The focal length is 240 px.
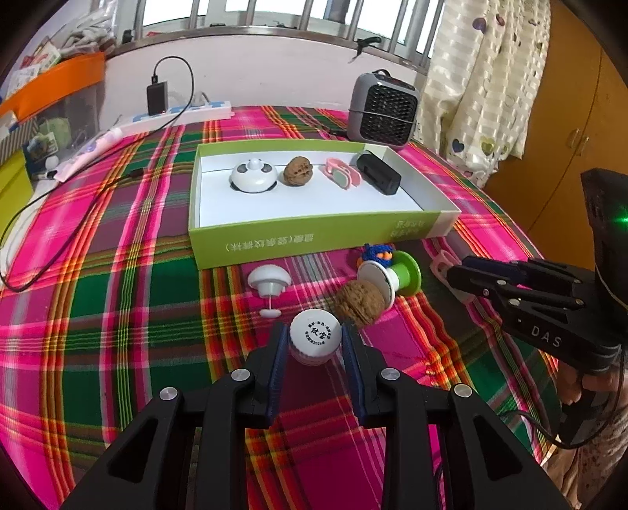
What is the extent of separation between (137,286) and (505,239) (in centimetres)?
43.3

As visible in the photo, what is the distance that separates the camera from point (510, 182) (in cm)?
74.5

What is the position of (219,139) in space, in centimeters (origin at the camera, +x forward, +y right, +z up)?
(30.3, -14.0, 18.9)

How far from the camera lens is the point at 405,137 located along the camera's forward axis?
1.147ft

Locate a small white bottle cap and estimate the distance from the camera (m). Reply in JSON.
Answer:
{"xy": [314, 339], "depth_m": 0.114}

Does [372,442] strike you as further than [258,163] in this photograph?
No

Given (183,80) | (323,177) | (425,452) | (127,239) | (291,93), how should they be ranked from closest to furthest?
(425,452) < (127,239) < (323,177) < (183,80) < (291,93)

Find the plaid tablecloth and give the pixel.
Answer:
[98,306]

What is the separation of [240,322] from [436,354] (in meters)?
0.129

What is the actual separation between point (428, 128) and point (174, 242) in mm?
826

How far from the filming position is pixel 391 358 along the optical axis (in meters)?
0.136

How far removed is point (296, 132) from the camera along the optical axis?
361mm

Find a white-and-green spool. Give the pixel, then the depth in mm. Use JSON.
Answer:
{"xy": [392, 274], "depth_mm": 146}

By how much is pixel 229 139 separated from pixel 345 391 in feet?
1.141

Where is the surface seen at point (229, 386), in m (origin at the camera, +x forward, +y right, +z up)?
(0.070, -0.028, -0.039)

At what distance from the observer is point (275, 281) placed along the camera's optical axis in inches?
5.39

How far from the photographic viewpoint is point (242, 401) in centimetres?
6.8

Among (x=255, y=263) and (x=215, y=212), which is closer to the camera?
(x=255, y=263)

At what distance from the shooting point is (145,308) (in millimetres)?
126

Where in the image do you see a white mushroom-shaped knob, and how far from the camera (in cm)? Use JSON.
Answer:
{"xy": [269, 281], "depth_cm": 13.6}

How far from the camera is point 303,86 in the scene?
51.0cm

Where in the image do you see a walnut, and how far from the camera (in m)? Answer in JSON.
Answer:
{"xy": [359, 302], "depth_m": 0.133}
